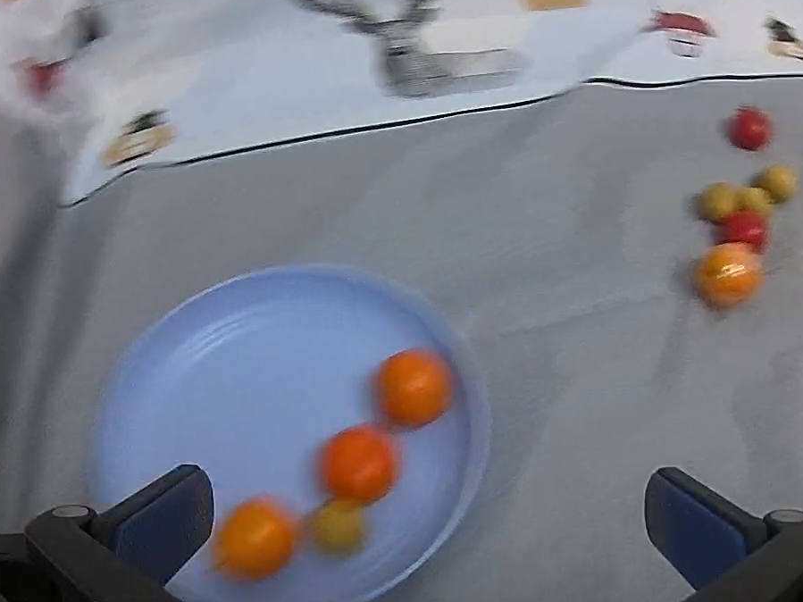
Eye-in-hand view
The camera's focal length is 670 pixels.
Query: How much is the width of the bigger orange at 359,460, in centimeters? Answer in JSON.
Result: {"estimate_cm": 4}
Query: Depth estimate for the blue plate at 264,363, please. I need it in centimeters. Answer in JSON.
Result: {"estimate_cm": 35}
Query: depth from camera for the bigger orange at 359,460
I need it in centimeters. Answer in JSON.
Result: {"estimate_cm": 30}
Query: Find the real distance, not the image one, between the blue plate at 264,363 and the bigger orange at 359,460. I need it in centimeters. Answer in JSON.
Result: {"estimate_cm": 9}
